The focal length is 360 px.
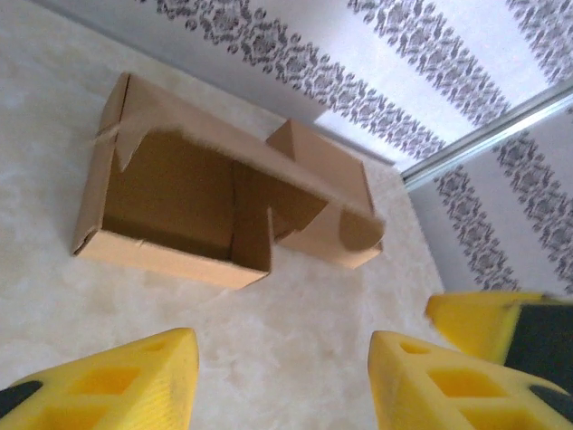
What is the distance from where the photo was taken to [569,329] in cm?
14.0

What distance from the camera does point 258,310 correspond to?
0.352 m

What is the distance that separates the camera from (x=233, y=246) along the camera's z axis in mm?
361

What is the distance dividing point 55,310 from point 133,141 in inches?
4.97

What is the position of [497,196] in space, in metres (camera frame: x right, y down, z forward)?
(0.427, -0.037, 0.723)

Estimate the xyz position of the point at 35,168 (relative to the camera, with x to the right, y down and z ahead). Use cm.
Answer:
(-18.9, -3.5, 26.2)

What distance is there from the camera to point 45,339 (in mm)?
222

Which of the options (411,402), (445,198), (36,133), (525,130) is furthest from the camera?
(445,198)

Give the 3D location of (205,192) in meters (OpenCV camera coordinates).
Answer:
(-0.084, -0.024, 0.370)

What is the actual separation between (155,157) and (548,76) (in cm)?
68.5

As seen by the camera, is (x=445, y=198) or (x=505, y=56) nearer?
(x=505, y=56)

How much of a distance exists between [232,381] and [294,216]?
0.536ft

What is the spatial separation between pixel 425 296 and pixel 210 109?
1.543 ft

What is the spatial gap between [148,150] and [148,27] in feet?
0.542

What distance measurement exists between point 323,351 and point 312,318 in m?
0.037

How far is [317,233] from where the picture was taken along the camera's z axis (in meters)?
0.402

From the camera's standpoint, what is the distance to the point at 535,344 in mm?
143

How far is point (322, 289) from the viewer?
0.436 m

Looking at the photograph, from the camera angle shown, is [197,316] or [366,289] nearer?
[197,316]

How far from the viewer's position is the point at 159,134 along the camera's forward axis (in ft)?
1.181

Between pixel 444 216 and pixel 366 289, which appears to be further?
pixel 444 216

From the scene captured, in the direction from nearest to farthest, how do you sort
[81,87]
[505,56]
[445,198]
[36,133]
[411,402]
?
1. [411,402]
2. [36,133]
3. [81,87]
4. [505,56]
5. [445,198]

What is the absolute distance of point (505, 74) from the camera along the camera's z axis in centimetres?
60.7
